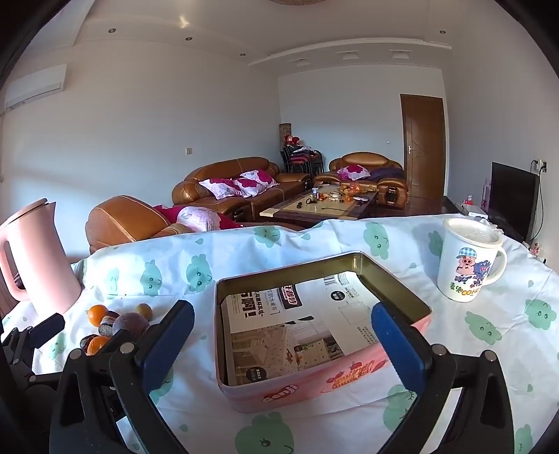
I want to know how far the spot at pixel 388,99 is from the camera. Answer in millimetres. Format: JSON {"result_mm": 3131}
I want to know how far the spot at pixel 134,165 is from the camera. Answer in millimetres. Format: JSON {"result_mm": 1912}
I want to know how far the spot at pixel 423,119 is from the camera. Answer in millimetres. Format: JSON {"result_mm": 2972}
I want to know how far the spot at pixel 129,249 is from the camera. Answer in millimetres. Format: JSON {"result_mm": 331}
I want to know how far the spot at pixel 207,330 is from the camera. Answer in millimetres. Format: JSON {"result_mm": 230}
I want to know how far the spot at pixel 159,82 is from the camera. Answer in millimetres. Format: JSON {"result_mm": 1833}
